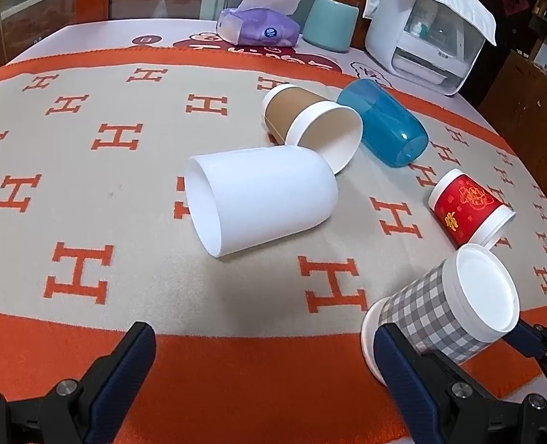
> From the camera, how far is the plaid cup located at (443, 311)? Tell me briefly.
Close to 12.4 cm.
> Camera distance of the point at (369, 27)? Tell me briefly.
63.9 cm from the camera.
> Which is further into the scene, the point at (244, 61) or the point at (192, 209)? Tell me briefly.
Looks like the point at (244, 61).
